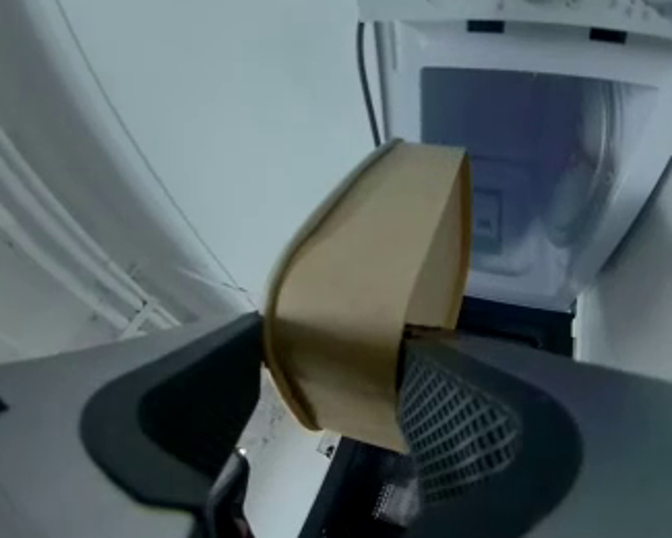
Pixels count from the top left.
100 centimetres: is the point at (x=240, y=87) farther than that from the camera? (yes/no) -> no
between the point at (x=325, y=83) and the point at (x=211, y=263) which is further from camera -> Depth comparison of the point at (x=325, y=83) and the point at (x=211, y=263): the farther is the point at (x=211, y=263).
Quick one: depth of the point at (x=371, y=377)? -> The depth of the point at (x=371, y=377) is 10 centimetres.
Compute the depth of the point at (x=96, y=94) in camera coordinates. -> The point at (x=96, y=94) appears at a camera distance of 99 centimetres.
